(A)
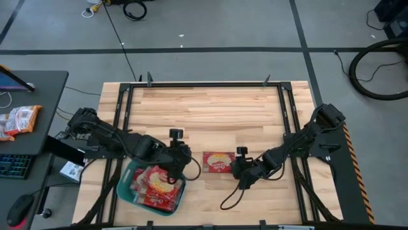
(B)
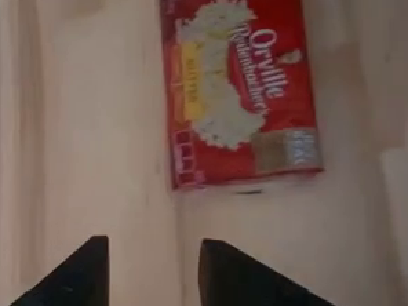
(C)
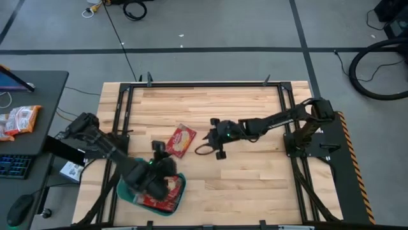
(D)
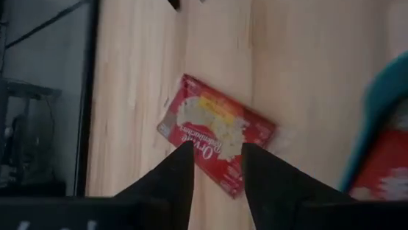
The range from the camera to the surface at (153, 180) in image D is 68 mm.
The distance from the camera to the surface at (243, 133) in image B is 320 mm.
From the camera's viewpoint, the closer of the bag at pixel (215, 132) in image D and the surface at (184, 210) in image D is the surface at (184, 210) in image D.
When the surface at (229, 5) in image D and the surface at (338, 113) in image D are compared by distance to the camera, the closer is the surface at (338, 113) in image D.
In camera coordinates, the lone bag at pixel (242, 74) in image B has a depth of 332 mm.
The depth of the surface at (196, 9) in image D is 382 mm.
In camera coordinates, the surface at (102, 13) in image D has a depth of 558 mm.
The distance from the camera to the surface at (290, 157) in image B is 308 mm.
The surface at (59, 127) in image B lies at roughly 375 mm from the camera.
